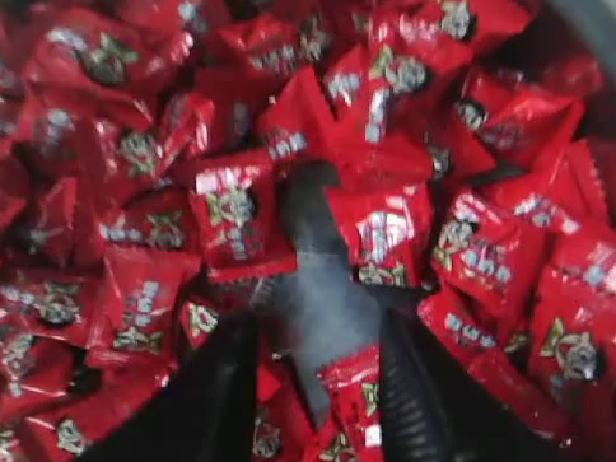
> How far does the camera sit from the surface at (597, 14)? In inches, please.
5.5
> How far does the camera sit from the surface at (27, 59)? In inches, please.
6.7
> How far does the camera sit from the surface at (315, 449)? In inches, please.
7.6
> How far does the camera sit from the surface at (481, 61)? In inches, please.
6.6
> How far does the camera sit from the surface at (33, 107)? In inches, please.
7.1
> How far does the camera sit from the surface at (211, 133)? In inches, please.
6.8
